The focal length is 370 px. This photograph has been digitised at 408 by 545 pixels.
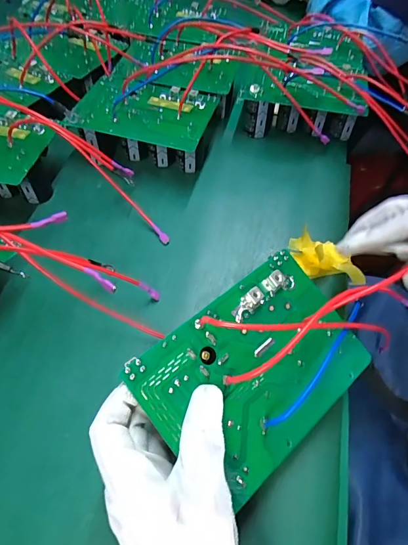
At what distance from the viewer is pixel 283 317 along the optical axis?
278mm

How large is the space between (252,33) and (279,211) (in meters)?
0.205

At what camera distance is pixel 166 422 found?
23.3cm

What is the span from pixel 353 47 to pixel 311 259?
0.367 meters

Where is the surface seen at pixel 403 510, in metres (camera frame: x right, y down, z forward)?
(0.181, 0.217, 0.341)

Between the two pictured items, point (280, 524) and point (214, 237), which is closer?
point (280, 524)

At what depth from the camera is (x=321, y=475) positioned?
291mm

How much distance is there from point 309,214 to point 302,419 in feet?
0.811

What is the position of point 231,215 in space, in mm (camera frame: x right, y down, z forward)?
(32, -65, 425)

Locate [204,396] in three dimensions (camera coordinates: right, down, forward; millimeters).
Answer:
(0, 78, 234)

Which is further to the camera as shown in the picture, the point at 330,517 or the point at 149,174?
the point at 149,174

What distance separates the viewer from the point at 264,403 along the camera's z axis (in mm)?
254

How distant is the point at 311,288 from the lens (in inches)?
11.54

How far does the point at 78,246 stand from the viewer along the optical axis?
0.402m

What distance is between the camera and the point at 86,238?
407mm

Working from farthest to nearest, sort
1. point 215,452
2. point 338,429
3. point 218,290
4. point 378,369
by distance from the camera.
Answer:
point 378,369, point 218,290, point 338,429, point 215,452

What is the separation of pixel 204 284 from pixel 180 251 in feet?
0.151

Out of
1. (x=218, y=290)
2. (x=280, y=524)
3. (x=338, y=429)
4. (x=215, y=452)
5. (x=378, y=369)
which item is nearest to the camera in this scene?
(x=215, y=452)

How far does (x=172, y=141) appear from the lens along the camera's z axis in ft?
1.348

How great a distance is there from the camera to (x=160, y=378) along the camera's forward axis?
0.239 m

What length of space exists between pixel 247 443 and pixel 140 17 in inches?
24.04

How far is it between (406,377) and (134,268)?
12.81 inches

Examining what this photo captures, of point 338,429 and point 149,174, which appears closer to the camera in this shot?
point 338,429
